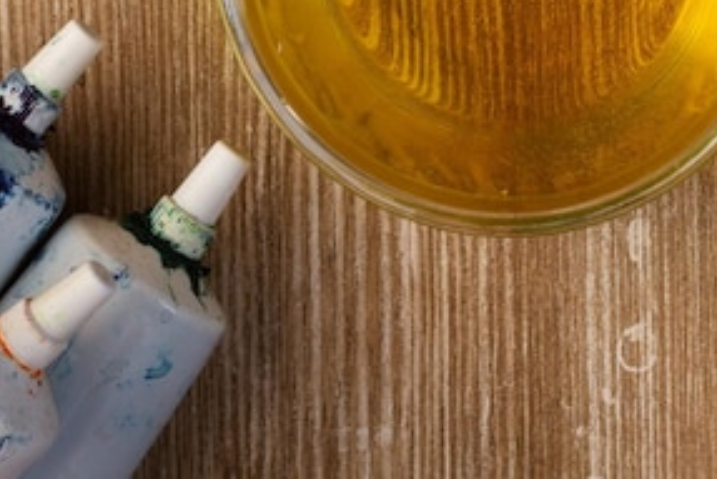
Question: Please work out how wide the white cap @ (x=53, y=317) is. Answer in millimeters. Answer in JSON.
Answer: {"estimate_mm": 9}

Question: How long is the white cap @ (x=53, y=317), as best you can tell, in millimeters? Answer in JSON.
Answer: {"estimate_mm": 22}

